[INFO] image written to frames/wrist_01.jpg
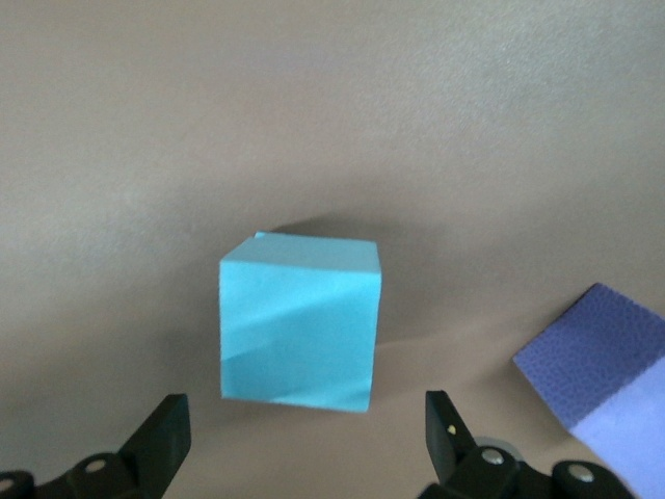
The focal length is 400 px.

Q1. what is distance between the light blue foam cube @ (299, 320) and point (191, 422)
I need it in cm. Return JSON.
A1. {"answer_cm": 13.0}

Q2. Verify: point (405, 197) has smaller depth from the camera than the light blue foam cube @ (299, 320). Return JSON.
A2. {"answer": false}

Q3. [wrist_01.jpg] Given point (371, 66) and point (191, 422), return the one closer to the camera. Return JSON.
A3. {"answer": "point (371, 66)"}

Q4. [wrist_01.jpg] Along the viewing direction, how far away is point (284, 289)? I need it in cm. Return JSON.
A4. {"answer_cm": 15.4}

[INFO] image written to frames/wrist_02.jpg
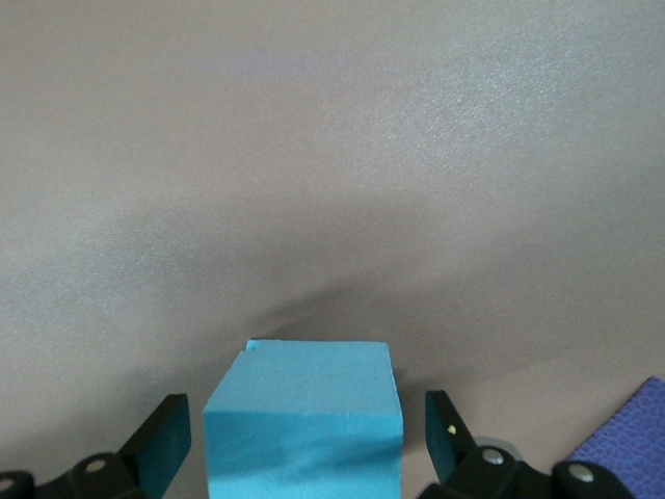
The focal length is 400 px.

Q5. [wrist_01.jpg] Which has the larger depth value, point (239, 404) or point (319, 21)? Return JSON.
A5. {"answer": "point (239, 404)"}

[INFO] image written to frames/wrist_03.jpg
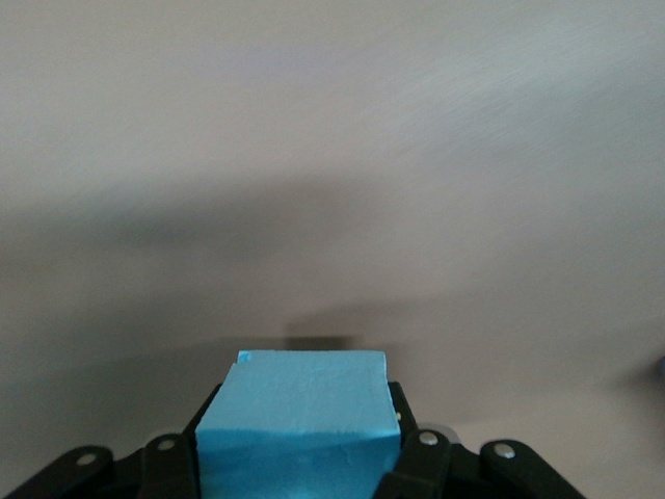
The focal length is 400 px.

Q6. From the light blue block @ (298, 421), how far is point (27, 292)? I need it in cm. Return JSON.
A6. {"answer_cm": 16.3}

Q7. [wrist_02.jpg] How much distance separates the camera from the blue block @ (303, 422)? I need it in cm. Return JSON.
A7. {"answer_cm": 12.1}

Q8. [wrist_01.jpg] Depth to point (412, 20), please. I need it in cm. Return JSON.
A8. {"answer_cm": 17.9}

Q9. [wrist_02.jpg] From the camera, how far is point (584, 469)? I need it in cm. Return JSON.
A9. {"answer_cm": 9.5}

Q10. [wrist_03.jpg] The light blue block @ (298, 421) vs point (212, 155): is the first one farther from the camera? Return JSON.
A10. {"answer": false}

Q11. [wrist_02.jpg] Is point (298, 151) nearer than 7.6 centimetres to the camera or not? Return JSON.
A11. {"answer": false}

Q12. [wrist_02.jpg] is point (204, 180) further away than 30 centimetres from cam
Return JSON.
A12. {"answer": false}

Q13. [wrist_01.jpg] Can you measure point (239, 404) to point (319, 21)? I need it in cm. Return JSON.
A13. {"answer_cm": 20.5}

